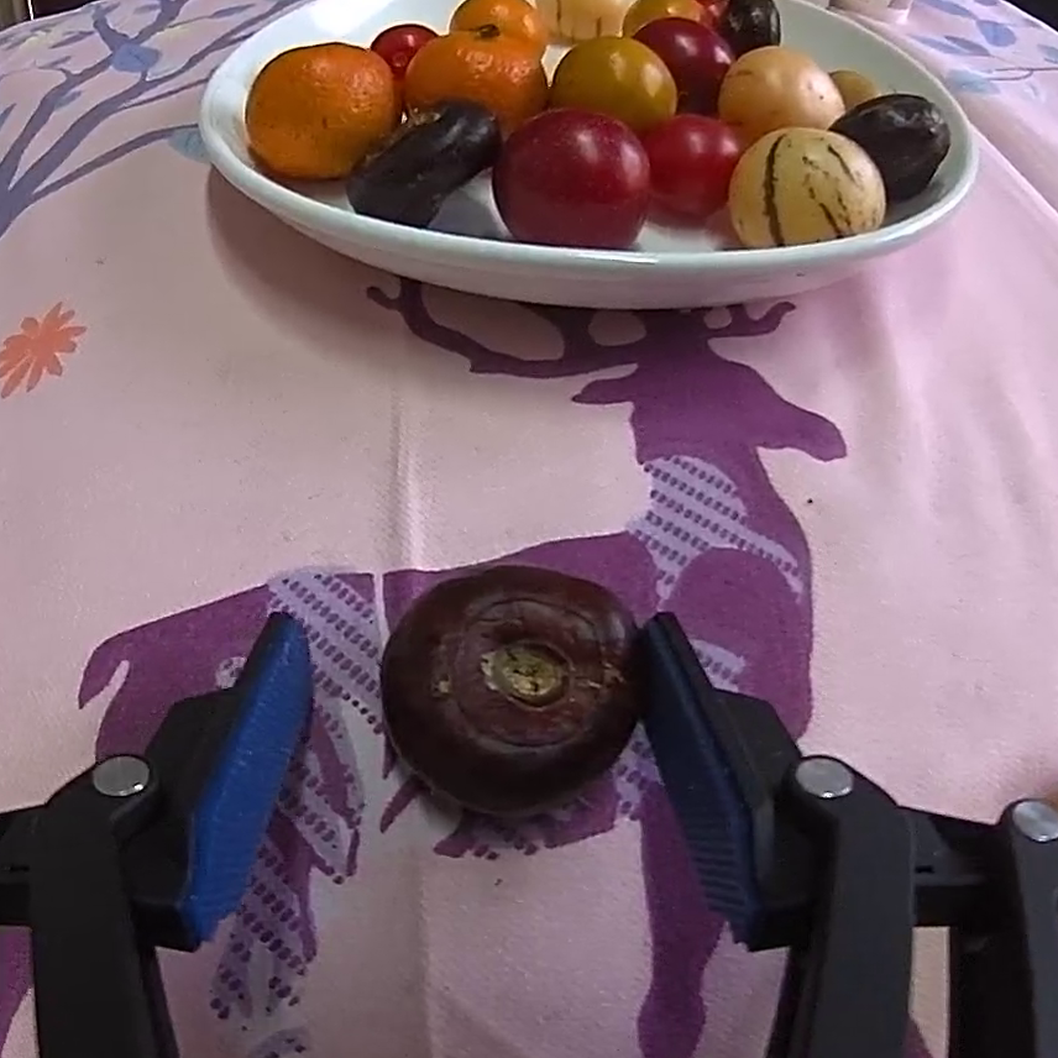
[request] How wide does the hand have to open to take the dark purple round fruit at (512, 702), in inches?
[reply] Roughly 1.5 in.
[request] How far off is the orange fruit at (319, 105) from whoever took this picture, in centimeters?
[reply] Roughly 19.1 cm.
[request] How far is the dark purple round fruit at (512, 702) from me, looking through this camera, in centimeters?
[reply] Roughly 10.6 cm.
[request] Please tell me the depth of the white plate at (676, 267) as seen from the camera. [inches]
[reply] Roughly 5.6 in.
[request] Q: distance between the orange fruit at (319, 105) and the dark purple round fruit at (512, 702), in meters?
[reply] Roughly 0.162 m.
